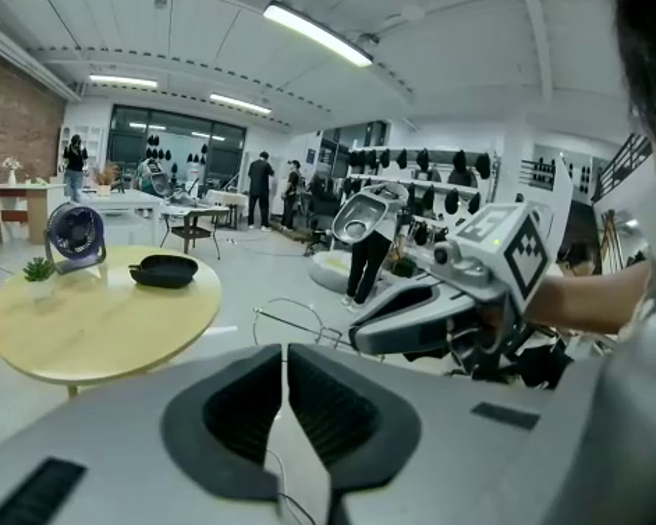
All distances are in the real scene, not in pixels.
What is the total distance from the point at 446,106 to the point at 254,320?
12.819ft

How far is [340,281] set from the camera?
2.413 m

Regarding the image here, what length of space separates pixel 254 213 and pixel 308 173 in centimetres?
212.3

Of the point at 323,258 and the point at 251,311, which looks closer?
the point at 251,311

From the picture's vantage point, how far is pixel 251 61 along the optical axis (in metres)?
2.187

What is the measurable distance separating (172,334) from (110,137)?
230.42 inches

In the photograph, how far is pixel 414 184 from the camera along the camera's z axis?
2411 mm

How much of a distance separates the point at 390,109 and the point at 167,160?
4.990 meters

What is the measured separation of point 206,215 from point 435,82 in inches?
134.84

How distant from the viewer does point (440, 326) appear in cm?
16.6

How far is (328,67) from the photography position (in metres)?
2.341

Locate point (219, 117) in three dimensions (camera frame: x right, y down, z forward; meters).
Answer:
(-2.493, -3.521, 3.901)

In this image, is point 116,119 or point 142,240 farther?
point 116,119

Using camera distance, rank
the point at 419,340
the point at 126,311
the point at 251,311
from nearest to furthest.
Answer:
the point at 419,340 < the point at 126,311 < the point at 251,311

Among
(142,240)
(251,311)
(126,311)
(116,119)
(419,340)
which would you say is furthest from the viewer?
(116,119)

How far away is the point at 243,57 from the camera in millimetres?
2058

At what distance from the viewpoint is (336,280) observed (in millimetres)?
2423

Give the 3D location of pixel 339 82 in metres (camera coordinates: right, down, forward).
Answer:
(0.312, -2.854, 2.728)

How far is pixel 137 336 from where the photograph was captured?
26.5cm

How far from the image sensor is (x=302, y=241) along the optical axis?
4.255 m

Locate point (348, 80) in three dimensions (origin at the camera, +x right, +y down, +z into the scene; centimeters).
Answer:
(45.6, -277.9, 260.7)

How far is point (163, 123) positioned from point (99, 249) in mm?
5305

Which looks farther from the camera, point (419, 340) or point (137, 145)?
point (137, 145)
